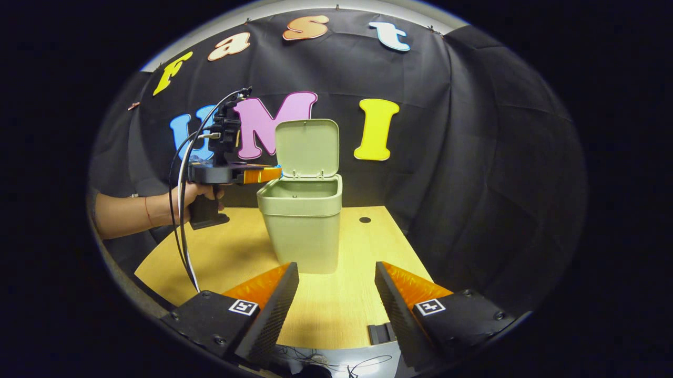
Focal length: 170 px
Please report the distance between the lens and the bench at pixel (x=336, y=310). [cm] 31.3 centimeters
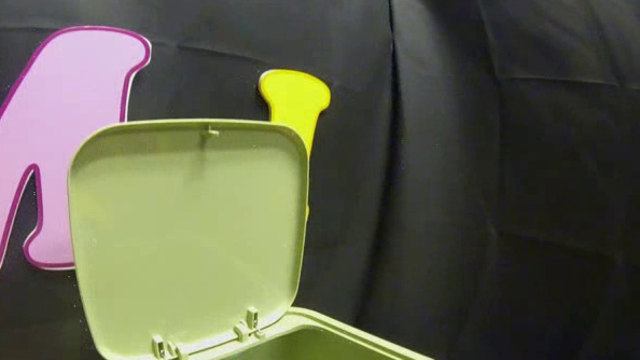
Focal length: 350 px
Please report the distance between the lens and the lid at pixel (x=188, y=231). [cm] 22.0 centimeters
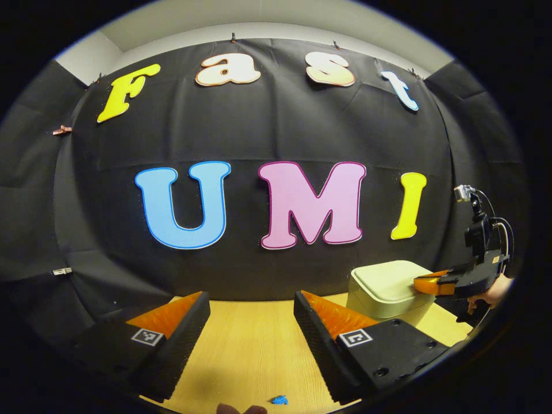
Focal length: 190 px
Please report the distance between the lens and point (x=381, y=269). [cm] 38.7 centimeters
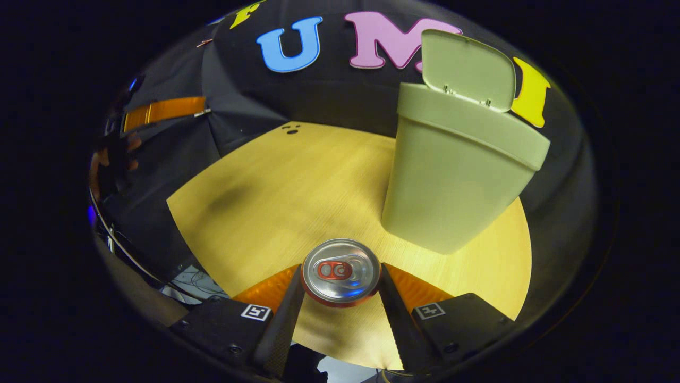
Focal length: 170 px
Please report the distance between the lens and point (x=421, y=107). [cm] 13.3 centimeters
